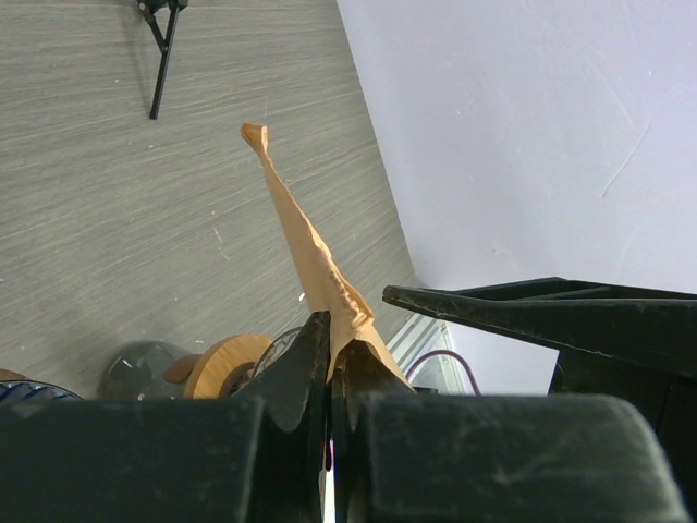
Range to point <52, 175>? 37.6 cm.
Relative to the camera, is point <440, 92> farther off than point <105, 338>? Yes.
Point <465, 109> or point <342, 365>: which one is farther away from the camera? Point <465, 109>.
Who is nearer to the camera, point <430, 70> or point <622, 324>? Point <622, 324>.
